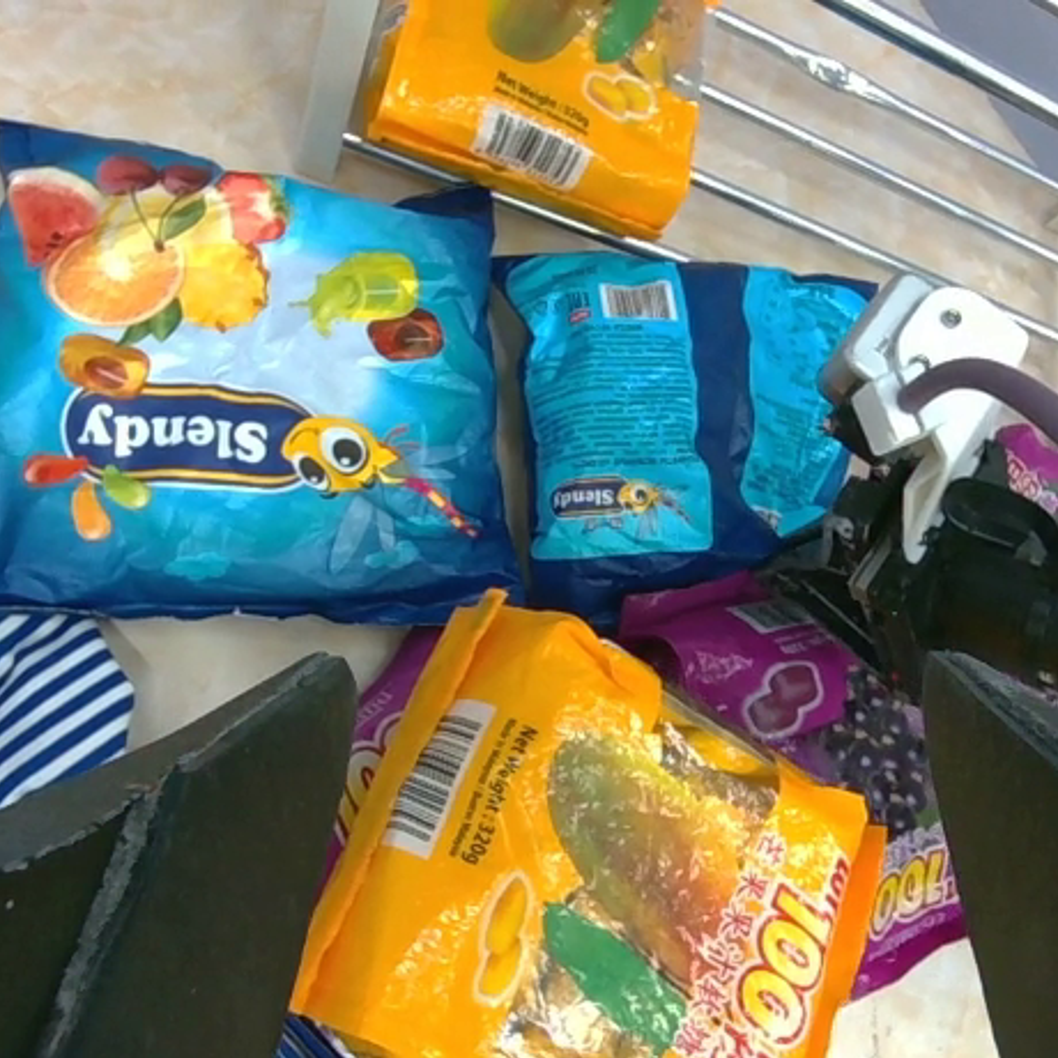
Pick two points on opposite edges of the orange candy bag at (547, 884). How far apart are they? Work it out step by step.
True size ≈ 16.0 cm
Endpoints: (365, 805), (833, 1008)
Size in pixels = √((833 − 365)² + (1008 − 805)²) = 510 px
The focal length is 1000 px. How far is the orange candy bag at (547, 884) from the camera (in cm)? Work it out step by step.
Depth = focal length × true size / size in pixels = 1000 × 16.0 / 510 = 31.4 cm
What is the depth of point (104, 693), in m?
0.33
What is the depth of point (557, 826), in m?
0.28
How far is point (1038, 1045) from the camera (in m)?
0.11
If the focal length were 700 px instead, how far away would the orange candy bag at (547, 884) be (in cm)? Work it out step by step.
Depth = focal length × true size / size in pixels = 700 × 16.0 / 510 = 22.0 cm
